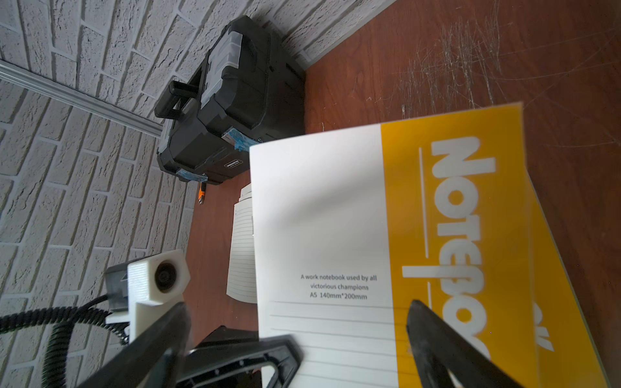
**Quick one: depth of the yellow-and-white notebook at [319, 208] (meters)?**
0.134 m.

**gripper axis vs the yellow-and-white notebook at [319, 208]: inside 0.033 m?**
Yep.

